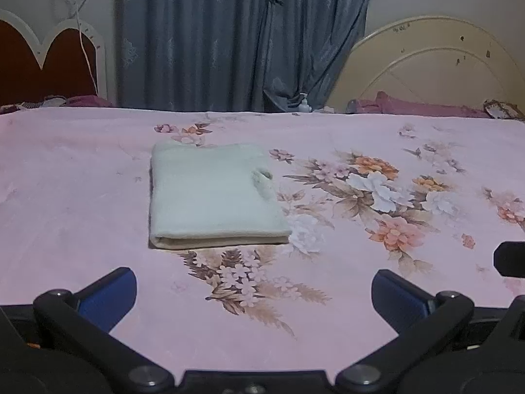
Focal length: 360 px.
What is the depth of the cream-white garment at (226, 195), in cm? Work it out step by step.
Physical size ≈ 19.1 cm
Opposite edges: (151, 194), (275, 197)
Size in pixels = √((275 − 151)² + (197 − 194)²) = 124 px
Depth = focal length × physical size / size in pixels = 360 × 19.1 / 124 = 55.5 cm
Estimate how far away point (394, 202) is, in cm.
60.4
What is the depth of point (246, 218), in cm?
50.7
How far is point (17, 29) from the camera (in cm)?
163.2
